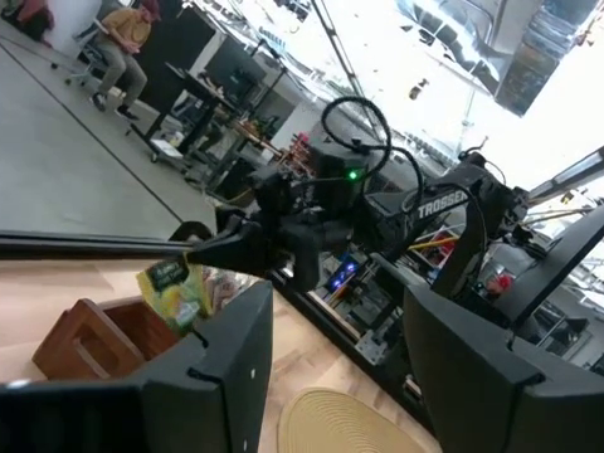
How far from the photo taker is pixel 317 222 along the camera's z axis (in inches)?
18.83

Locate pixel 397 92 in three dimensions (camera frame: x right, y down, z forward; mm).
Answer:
(1064, -1503, 4559)

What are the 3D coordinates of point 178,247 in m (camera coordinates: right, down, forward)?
(-0.208, 0.035, 0.685)

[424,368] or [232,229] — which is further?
[232,229]

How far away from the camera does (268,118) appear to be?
4550 mm

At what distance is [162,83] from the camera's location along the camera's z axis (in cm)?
402.5

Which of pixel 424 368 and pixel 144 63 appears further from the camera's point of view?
pixel 144 63

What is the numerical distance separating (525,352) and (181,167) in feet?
14.52

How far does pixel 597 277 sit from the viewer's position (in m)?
4.28

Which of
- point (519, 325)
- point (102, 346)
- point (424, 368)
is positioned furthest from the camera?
point (519, 325)

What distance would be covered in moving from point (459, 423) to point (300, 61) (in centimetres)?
500.9

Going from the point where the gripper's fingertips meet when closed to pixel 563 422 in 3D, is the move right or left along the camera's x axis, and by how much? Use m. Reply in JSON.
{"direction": "right", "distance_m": 0.021}

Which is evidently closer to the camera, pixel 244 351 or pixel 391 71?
pixel 244 351

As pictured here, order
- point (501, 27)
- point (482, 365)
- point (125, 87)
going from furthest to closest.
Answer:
point (125, 87) → point (501, 27) → point (482, 365)

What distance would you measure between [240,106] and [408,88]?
185.4 centimetres

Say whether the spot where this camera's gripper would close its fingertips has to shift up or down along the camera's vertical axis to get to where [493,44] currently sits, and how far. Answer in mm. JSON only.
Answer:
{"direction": "up", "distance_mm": 1563}

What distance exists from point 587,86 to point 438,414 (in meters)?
3.92

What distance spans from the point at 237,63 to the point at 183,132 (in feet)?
3.02

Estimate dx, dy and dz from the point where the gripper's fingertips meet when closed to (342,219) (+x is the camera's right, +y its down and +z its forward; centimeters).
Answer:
(3.9, -2.9, 39.1)

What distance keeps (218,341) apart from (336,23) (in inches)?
193.37

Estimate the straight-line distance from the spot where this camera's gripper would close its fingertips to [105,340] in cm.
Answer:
30.8

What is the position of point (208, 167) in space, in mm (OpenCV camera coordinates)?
(-991, -619, 4325)

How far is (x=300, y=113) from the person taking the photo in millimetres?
4621

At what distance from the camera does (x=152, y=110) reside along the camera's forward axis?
4.15 meters

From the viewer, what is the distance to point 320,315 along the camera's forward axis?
2.760 ft

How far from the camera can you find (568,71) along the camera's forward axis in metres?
3.16

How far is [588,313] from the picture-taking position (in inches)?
166.66
